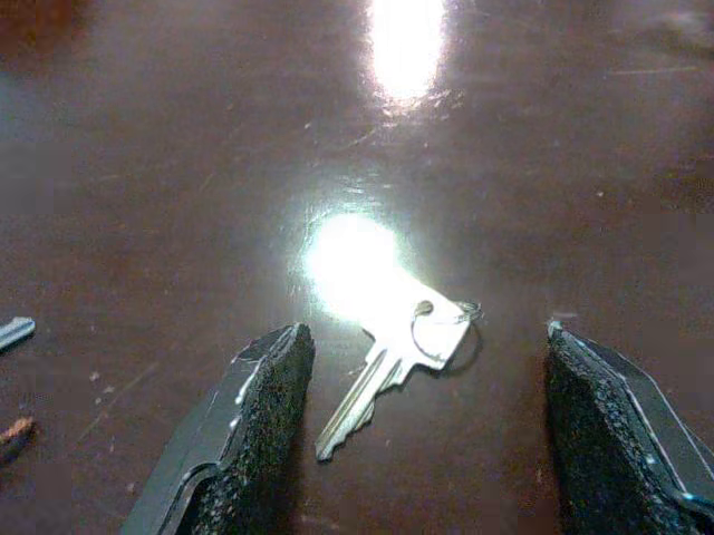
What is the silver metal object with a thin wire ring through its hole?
A key

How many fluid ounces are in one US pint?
There are 16 US fluid ounces in one US pint.

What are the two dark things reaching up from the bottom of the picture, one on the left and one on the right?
Gripper fingers

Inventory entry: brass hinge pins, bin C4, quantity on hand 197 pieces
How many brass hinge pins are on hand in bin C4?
197 pieces

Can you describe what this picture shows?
A silver key with a small ring lies on a shiny dark brown surface between two black gripper fingers.

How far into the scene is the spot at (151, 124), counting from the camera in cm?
About 16.2 centimeters.

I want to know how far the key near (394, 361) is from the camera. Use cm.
About 11.2 centimeters.

